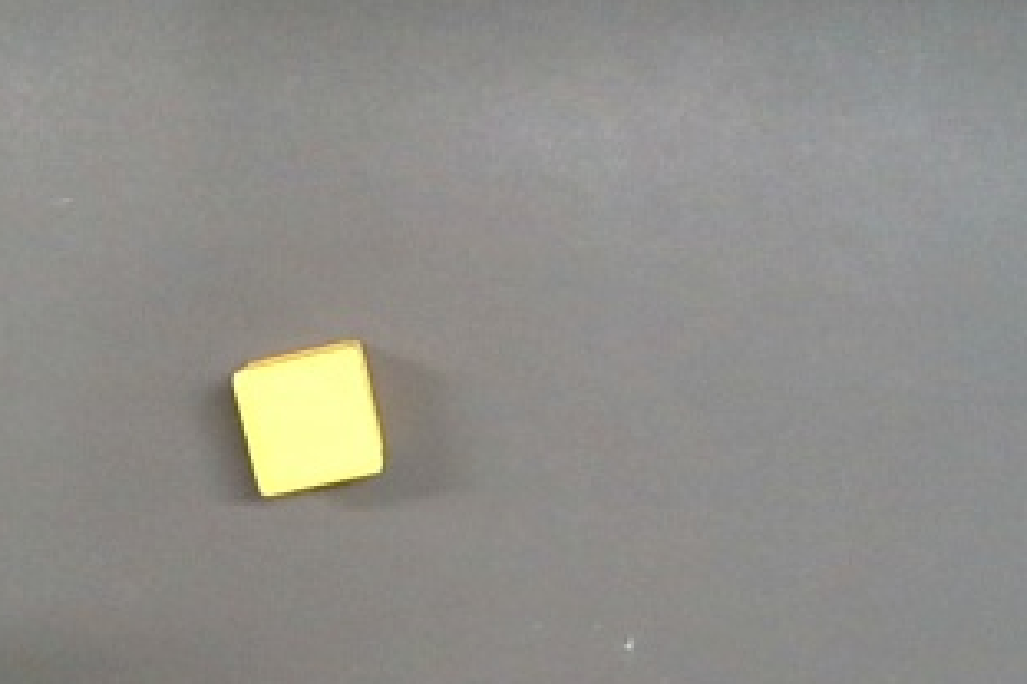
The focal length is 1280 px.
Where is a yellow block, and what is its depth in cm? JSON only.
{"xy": [308, 404], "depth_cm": 49.7}
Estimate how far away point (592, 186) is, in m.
0.531
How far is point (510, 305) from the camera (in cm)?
54.1
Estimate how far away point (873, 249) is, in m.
0.532
